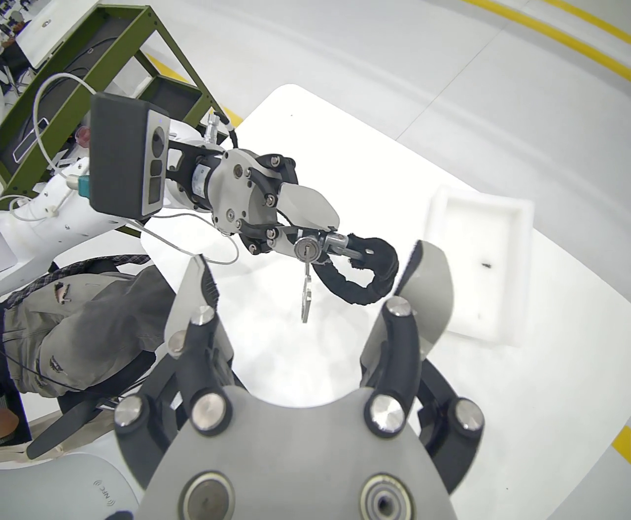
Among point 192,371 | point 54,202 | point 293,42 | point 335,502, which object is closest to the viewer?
point 335,502

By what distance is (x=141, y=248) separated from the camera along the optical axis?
138.7cm

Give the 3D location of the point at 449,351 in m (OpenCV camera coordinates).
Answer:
(0.261, 0.176, 0.403)

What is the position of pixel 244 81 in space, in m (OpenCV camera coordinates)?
(-0.371, -1.102, 1.490)

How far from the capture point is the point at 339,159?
53.5 centimetres

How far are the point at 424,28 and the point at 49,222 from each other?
196.7cm

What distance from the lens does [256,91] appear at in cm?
144.9

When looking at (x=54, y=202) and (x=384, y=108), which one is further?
(x=384, y=108)

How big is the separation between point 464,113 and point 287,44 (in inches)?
47.11

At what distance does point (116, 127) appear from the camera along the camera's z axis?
0.428 ft

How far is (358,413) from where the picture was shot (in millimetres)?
60

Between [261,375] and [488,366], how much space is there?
0.42m

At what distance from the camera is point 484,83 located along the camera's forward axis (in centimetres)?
113.9

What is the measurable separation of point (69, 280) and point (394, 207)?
93.4 cm

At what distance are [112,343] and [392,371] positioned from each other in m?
0.74

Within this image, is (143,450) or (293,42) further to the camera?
(293,42)

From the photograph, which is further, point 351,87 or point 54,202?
point 351,87

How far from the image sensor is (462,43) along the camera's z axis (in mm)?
1224

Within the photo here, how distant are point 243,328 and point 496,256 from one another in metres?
0.51

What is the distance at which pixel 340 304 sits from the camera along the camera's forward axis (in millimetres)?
463

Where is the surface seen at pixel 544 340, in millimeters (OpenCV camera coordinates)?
(417, 151, 368)

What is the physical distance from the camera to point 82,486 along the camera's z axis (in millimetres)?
258

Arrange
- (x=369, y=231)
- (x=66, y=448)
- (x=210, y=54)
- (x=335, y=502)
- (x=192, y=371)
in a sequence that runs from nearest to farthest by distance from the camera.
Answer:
(x=335, y=502), (x=192, y=371), (x=369, y=231), (x=66, y=448), (x=210, y=54)
